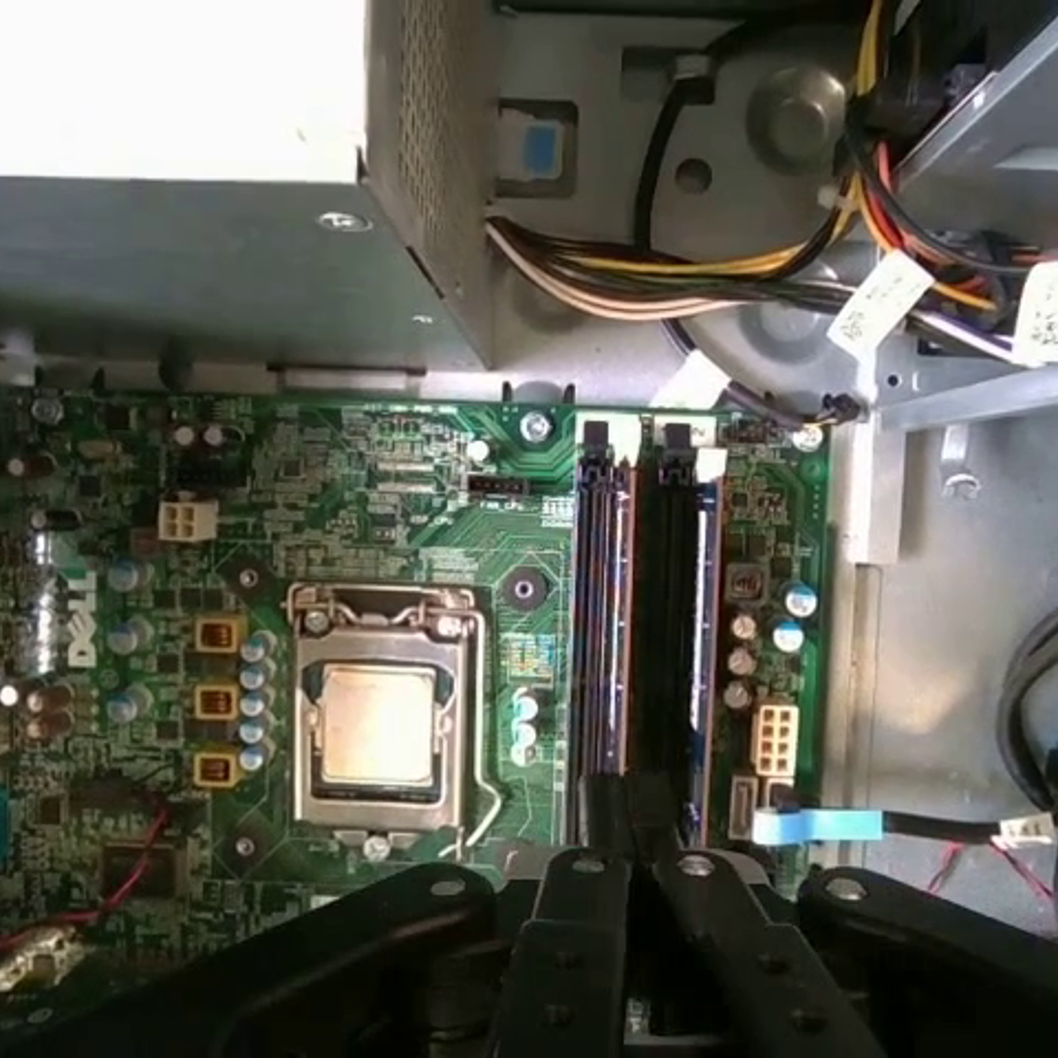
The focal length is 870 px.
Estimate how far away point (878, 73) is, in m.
0.195
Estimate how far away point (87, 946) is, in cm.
24.4
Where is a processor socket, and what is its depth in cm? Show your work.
Pixel: (389, 673)
Edges: (386, 587), (386, 832)
Apparent size = 832 - 587 = 245 px
Actual size ≈ 6.7 cm
Distance = focal length × actual size / apparent size = 870 × 6.7 / 245 = 23.8 cm
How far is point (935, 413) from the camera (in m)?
0.203
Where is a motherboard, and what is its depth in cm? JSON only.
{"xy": [272, 651], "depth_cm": 23.7}
